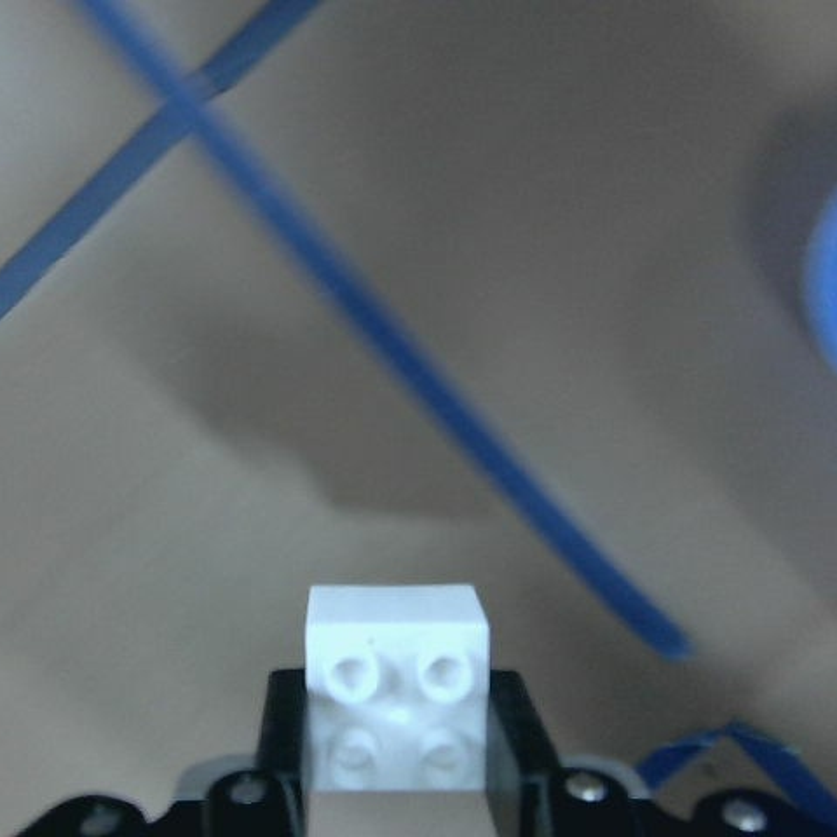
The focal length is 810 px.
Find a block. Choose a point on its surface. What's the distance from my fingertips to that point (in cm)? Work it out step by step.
Where the fingertips would meet: pixel (402, 711), depth ≈ 16.0 cm
Block: pixel (398, 654), depth ≈ 14.6 cm
Ahead = object depth - fingertip depth = 14.6 - 16.0 = -1.4 cm
Right of the fingertips ≈ -0.2 cm
Down from the fingertips ≈ -1.5 cm
Distance = √(ahead² + right² + down²) = √((-1.4)² + (-0.2)² + (-1.5)²) = 2.1 cm
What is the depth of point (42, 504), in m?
0.24
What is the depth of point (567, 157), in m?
0.22
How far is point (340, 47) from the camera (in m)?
0.22
